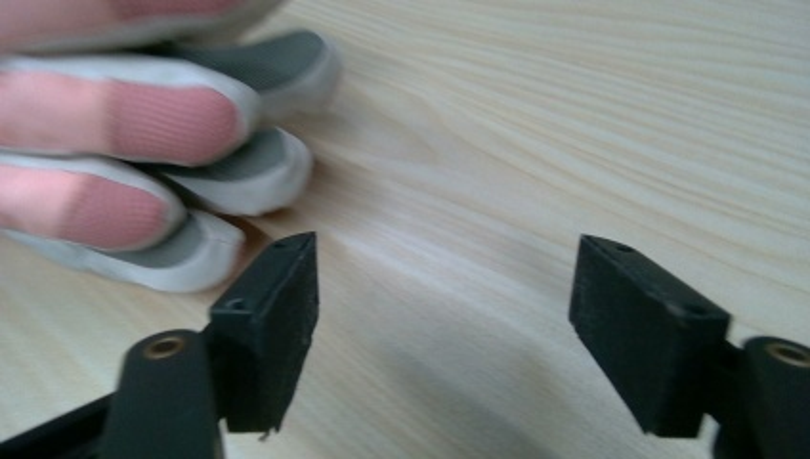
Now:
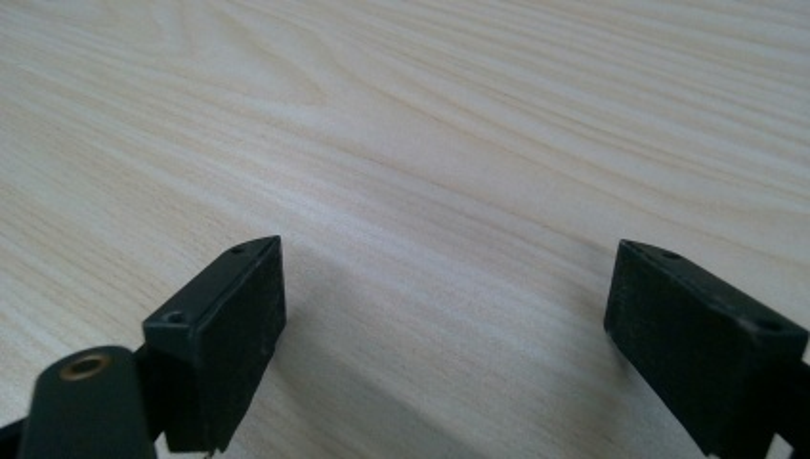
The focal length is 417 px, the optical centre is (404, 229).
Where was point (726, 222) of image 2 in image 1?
[806, 275]
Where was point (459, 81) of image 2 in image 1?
[552, 143]
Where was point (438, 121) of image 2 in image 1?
[535, 179]
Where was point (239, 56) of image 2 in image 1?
[366, 121]
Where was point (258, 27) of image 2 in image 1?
[379, 96]
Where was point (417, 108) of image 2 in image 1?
[517, 167]
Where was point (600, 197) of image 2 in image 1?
[683, 249]
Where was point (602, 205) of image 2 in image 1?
[685, 256]
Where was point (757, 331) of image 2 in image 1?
on the gripper
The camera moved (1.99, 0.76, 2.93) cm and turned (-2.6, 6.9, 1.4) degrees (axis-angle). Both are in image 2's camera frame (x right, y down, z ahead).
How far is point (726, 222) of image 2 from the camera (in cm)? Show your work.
Match in image 1: (806, 275)
Lens distortion: small
Corrected for the turn = (806, 275) rotated by (2.6, -6.9, -1.4) degrees = (718, 244)
Parallax in y = 244 - 222 = 22 px
Pixels from centre = 244 - 229 = 15 px
Depth = (focal length · move down - pixels from centre · move ahead) / parallax = (417 · 0.76 - 15 · 2.93) / 22 = (316.92 - 43.95) / 22 = 272.97 / 22 = 12.4 cm
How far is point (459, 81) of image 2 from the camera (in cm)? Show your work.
Match in image 1: (552, 143)
Lens distortion: small
Corrected for the turn = (552, 143) rotated by (2.6, -6.9, -1.4) degrees = (496, 123)
Parallax in y = 123 - 81 = 42 px
Pixels from centre = 123 - 229 = -106 px
Depth = (focal length · move down - pixels from centre · move ahead) / parallax = (417 · 0.76 - (-106) · 2.93) / 42 = (316.92 - (-310.58)) / 42 = 627.5 / 42 = 14.9 cm
